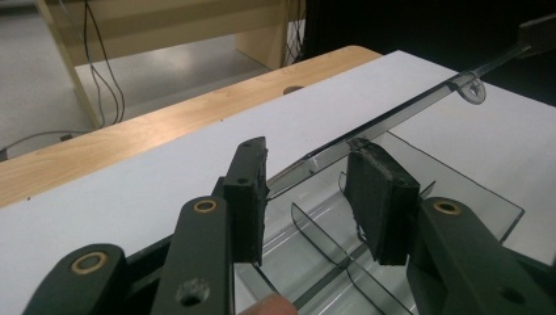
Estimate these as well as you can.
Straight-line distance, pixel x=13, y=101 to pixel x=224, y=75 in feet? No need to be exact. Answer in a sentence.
The Euclidean distance from pixel x=13, y=101 to pixel x=224, y=75 measures 4 ft.

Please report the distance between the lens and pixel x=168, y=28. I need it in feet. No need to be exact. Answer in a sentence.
The depth of pixel x=168, y=28 is 4 ft.

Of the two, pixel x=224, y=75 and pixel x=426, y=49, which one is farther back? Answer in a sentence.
Of the two, pixel x=224, y=75 and pixel x=426, y=49, the farther is pixel x=224, y=75.

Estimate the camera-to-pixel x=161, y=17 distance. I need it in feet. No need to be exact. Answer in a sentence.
Pixel x=161, y=17 is at a depth of 4 ft.

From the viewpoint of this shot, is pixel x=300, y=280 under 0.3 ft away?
Nope

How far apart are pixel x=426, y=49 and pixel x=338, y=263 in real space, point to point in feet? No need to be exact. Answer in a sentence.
Measured in 3D, the distance from pixel x=426, y=49 to pixel x=338, y=263 is 3 ft.

